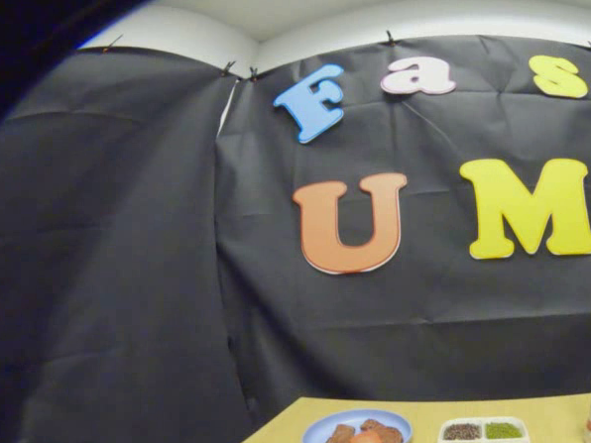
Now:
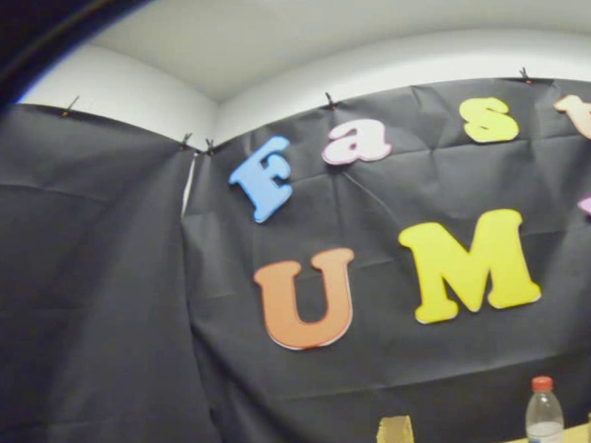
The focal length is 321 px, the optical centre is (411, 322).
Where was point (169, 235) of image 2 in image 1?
[201, 154]
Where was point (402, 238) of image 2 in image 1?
[462, 170]
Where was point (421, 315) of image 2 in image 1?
[476, 250]
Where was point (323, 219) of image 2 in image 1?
[376, 144]
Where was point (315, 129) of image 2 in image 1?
[373, 61]
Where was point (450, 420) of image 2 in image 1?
[492, 366]
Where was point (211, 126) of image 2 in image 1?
[253, 59]
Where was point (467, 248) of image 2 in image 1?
[531, 189]
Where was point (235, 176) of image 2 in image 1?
[280, 100]
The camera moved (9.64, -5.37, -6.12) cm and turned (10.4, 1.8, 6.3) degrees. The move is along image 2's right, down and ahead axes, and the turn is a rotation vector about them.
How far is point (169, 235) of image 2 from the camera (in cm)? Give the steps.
Match in image 1: (201, 154)
Lens distortion: too large to triangulate
Estimated depth: about 79.8 cm
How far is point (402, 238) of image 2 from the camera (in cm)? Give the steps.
Match in image 1: (462, 170)
Lens distortion: too large to triangulate
Estimated depth: about 89.4 cm
